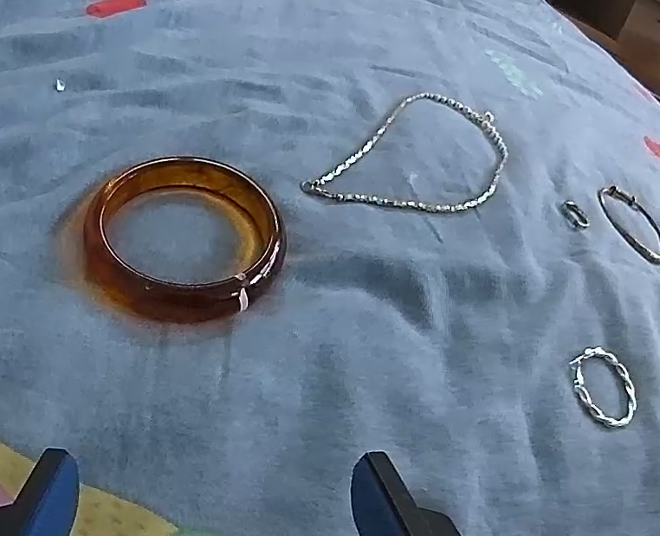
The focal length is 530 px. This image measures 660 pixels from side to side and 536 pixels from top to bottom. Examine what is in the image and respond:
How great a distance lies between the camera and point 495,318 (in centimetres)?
22.0

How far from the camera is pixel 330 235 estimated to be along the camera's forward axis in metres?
0.217

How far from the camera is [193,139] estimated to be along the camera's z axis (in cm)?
23.4

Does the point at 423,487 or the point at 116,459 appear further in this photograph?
the point at 423,487

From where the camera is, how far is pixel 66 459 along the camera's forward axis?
0.316 ft

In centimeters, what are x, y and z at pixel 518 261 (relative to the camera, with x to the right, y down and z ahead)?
(9.2, -0.4, 25.0)

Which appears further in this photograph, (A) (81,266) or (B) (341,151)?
(B) (341,151)

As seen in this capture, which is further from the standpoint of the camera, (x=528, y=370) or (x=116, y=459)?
(x=528, y=370)

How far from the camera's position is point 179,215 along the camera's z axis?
200mm

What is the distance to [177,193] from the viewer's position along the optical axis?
0.208 m

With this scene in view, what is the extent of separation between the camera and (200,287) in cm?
17.1

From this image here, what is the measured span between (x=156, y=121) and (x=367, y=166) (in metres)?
0.103

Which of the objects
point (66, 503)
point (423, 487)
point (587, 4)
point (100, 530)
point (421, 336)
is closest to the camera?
point (66, 503)

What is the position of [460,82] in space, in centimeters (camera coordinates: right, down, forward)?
(10.4, -14.1, 38.6)

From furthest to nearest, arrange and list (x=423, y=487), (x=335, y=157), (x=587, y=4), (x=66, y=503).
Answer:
(x=587, y=4), (x=335, y=157), (x=423, y=487), (x=66, y=503)

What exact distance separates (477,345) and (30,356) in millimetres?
164

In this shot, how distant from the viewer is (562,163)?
35.4 cm

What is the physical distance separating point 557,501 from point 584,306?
10.7 cm

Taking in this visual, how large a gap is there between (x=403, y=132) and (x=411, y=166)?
34 mm

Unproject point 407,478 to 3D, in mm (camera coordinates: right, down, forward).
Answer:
(27, 66, 161)

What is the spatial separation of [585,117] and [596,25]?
148.5 cm

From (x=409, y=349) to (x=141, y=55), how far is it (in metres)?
0.218

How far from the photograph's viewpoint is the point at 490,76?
0.429 m
